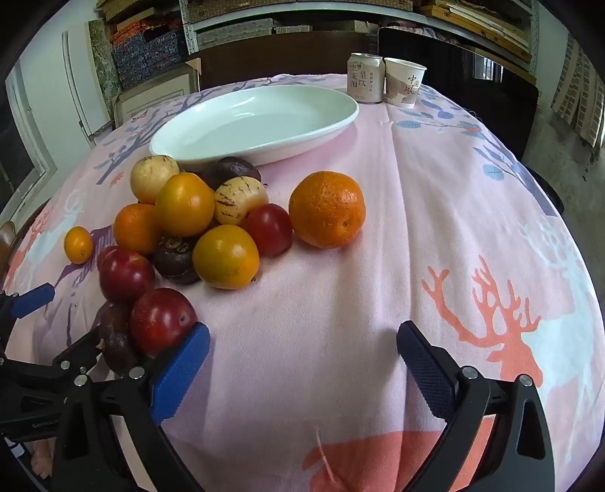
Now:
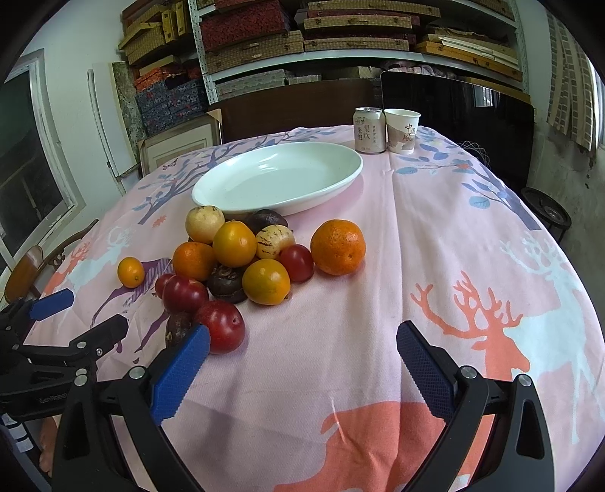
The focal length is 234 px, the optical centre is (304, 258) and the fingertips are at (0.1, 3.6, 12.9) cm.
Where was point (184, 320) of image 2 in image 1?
[118, 320]
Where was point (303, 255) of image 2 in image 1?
[278, 219]
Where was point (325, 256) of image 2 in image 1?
[310, 223]
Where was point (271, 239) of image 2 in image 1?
[234, 197]
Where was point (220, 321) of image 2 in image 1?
[163, 322]
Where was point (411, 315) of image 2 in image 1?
[423, 312]
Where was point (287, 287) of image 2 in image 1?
[255, 264]
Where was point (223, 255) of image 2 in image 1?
[168, 221]
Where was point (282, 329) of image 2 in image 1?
[249, 326]
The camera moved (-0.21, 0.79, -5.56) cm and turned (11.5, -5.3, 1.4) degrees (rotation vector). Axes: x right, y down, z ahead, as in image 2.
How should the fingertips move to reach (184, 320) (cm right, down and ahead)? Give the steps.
Match in image 1: (118, 320)
Lens distortion: too large to triangulate
Depth: about 14.4 cm
Right of the camera: about -8.4 cm
Down from the camera: about 4.3 cm
From the fingertips = (right, down, depth) - fingertips = (-8.4, 4.3, 14.4) - (0.1, 3.6, 12.9) = (-8.5, 0.7, 1.5) cm
Between the fingers? no
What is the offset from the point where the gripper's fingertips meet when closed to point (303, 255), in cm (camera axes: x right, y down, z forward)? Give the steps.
Match in image 1: (278, 219)
Lens distortion: small
With the camera's turn undone = (278, 219) rotated by (-11.5, 5.3, -1.4) degrees = (300, 267)
Parallax in y = 267 - 255 = 12 px
Pixels from centre = 267 - 258 = 9 px
Depth = (focal length * move down - pixels from centre * move ahead) / parallax = (234 * 0.79 - 9 * (-5.56)) / 12 = (184.86 - (-50.04)) / 12 = 234.9 / 12 = 19.6 cm
Right of the camera = (x - centre x) * depth / focal length = (303 - 304) * 19.6 / 234 = -0.1 cm
Down from the camera = (y - centre y) * depth / focal length = (255 - 258) * 19.6 / 234 = -0.3 cm
From the fingertips = (right, down, depth) - fingertips = (-0.1, -0.3, 19.6) - (0.1, 3.6, 12.9) = (-0.2, -3.9, 6.7) cm
Between the fingers? no
